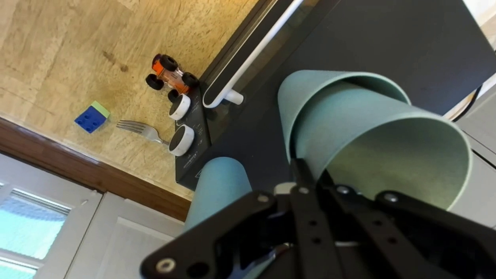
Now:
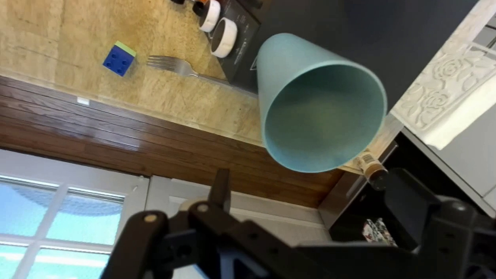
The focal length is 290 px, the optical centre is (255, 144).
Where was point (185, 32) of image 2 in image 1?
[158, 106]
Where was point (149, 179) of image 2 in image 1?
[102, 195]
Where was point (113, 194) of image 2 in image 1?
[59, 204]
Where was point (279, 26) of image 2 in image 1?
[225, 151]
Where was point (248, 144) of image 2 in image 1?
hidden
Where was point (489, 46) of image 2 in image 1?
hidden
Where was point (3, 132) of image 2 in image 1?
out of view
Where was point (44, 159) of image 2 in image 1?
out of view
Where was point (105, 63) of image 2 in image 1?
[76, 120]
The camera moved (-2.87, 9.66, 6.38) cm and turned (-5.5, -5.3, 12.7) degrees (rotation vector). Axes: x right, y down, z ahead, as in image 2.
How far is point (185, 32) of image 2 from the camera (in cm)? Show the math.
Match in image 1: (158, 106)
Lens distortion: small
Without the rotation = (158, 106) rotated by (5.5, 5.3, -12.7) degrees = (177, 98)
Disparity in y = 98 - 32 = 66 px
Pixels from centre = 98 - 144 = -46 px
Depth = (focal length · move down - pixels from centre · move ahead) / disparity = (290 · 9.66 - (-46) · 6.38) / 66 = (2801.4 - (-293.48)) / 66 = 3094.88 / 66 = 46.9 cm
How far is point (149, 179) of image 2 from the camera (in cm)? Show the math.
Match in image 1: (102, 195)
Lens distortion: small
Without the rotation = (102, 195) rotated by (5.5, 5.3, -12.7) degrees = (148, 193)
Disparity in y = 193 - 179 = 14 px
Pixels from centre = 193 - 144 = 49 px
Depth = (focal length · move down - pixels from centre · move ahead) / disparity = (290 · 9.66 - 49 · 6.38) / 14 = (2801.4 - 312.62) / 14 = 2488.78 / 14 = 177.8 cm
